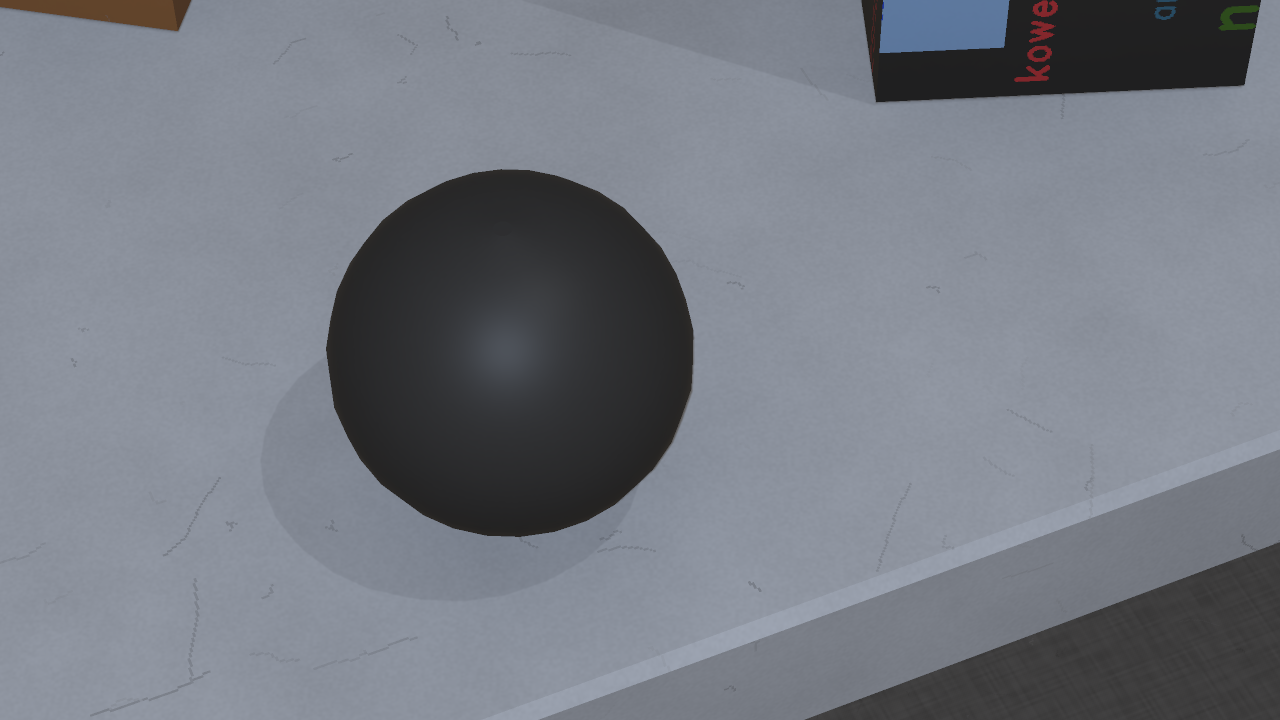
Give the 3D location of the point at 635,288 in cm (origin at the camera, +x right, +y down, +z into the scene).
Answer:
(-0.1, -1.0, 42.7)

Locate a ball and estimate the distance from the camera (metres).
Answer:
(510, 353), 0.418 metres

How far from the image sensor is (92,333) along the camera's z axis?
0.483 meters

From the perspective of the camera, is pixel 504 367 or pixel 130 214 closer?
pixel 504 367

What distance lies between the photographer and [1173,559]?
0.479 meters

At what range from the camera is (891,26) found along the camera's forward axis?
0.499m

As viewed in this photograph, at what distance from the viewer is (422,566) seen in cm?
45.3

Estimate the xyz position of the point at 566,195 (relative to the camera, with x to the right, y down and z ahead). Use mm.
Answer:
(-10, -23, 432)

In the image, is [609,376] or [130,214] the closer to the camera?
[609,376]

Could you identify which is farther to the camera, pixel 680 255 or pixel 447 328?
pixel 680 255

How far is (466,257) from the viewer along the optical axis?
1.384ft

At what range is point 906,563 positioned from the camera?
1.484ft

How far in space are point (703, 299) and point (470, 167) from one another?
4.8cm

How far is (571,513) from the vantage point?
435mm

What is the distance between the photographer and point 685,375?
0.437 meters

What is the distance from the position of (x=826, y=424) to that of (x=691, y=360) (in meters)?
0.038

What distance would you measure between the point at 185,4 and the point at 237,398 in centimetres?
8.7

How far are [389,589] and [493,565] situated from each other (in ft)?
0.051
